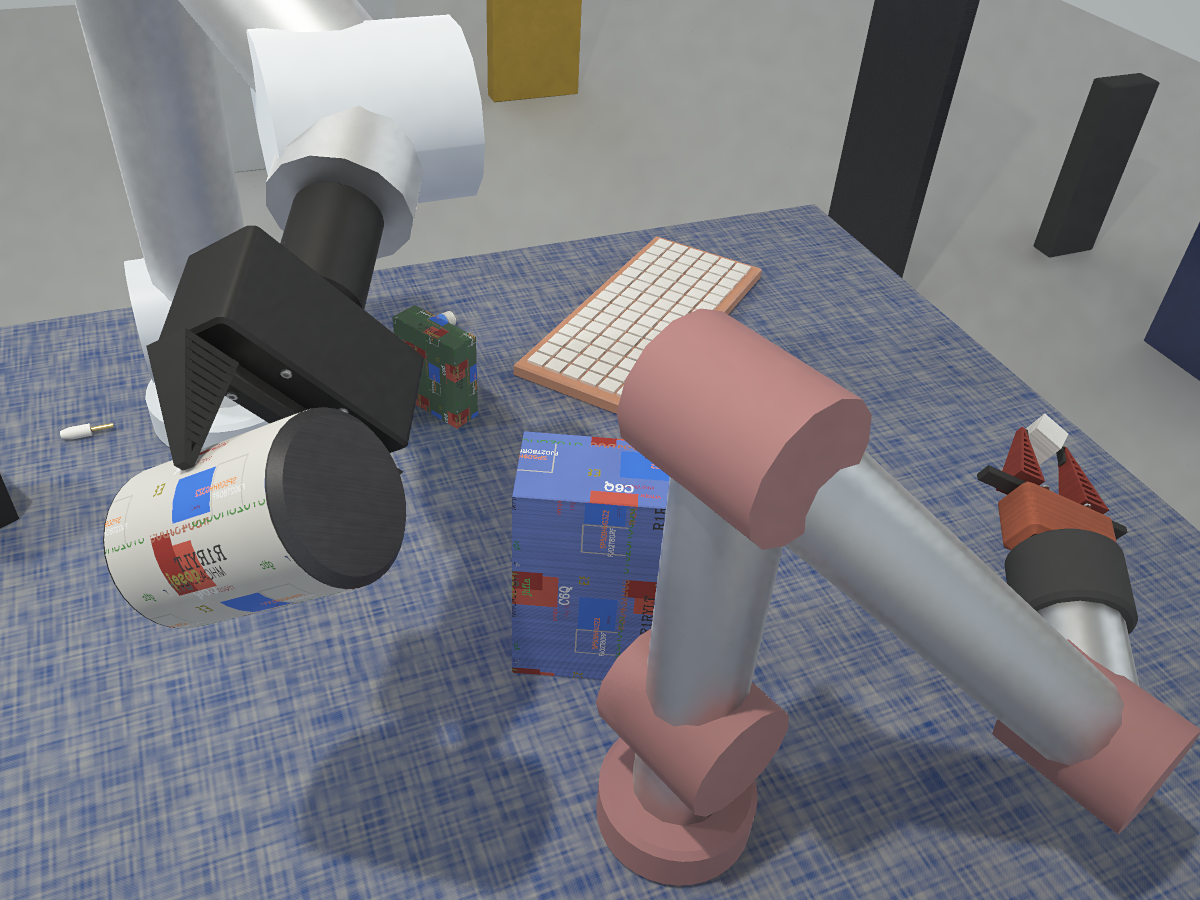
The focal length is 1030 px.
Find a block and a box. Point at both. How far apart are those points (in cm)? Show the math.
Block: pixel (1046, 437), depth ≈ 70.7 cm
Box: pixel (442, 365), depth ≈ 87.5 cm
Difference across the image ≈ 44.4 cm
Depth difference = 87.5 − 70.7 = 16.8 cm
Distance = √(difference across the image² + depth difference²) = √(44.4² + 16.8²) = 47.5 cm
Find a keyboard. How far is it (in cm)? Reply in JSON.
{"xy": [632, 319], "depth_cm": 102.9}
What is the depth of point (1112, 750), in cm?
53.9
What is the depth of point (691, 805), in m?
0.535
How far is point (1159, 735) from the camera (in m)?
0.536
